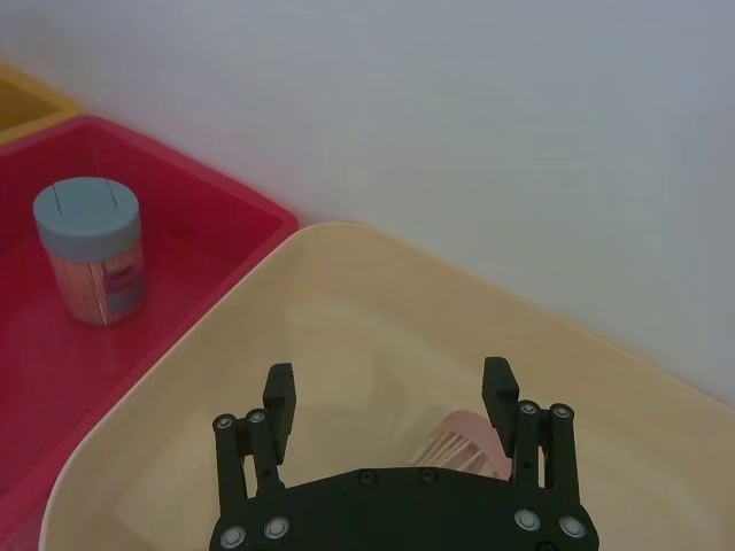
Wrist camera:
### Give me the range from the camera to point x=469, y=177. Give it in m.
It's 0.26 m away.

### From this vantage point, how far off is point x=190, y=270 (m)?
That's 0.32 m.

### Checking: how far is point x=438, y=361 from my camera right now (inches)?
Estimated at 13 in.

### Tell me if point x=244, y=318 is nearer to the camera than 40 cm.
Yep

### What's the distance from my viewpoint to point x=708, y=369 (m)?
The depth is 0.27 m.

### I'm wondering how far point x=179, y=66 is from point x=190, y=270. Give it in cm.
It comes to 13 cm.

